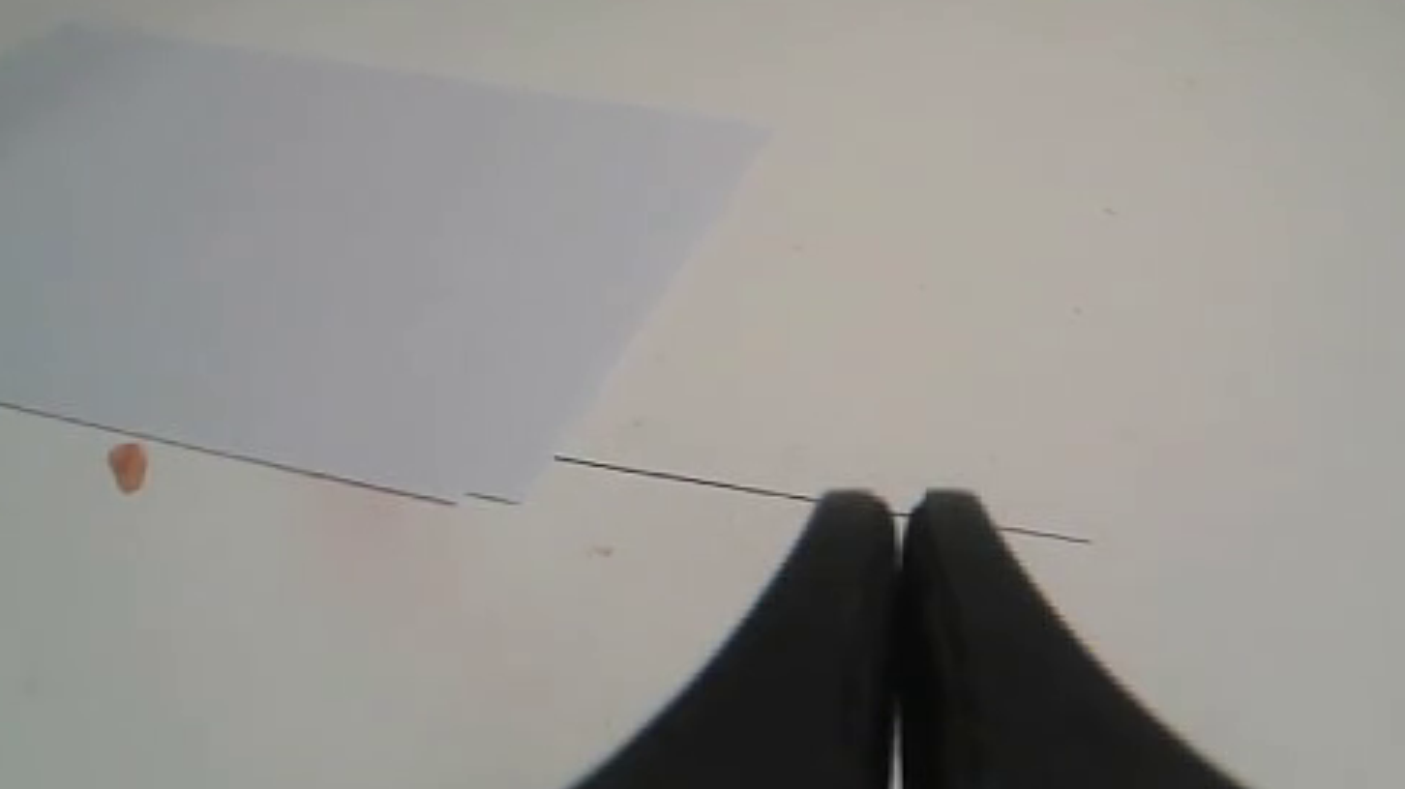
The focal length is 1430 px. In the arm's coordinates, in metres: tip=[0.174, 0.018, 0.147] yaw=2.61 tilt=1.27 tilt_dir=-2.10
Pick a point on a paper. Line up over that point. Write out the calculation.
Paper: pixel (373, 277)
Spot straight below the gripper: below the picture
Error right in the picture: about -0.155 m
Error up in the picture: about 0.286 m
Picture right, in the arm's axes = (cos(yaw), sin(yaw)) = (cos(2.61), sin(2.61)) = (-0.862, 0.507)
Picture up, in the arm's axes = (-sin(yaw), cos(yaw)) = (-0.507, -0.862)
Move = error right * picture right + error up * picture up = -0.155 * (-0.862, 0.507) + 0.286 * (-0.507, -0.862) = (-0.011, -0.325) m
New position = tip + move = (0.174, 0.018) + (-0.011, -0.325) = (0.163, -0.307) m
Length of the move = sqrt((-0.011)^2 + (-0.325)^2) = 0.325 m
Already lined up (within 0.02 m)? 0.325 >= 0.02, so no
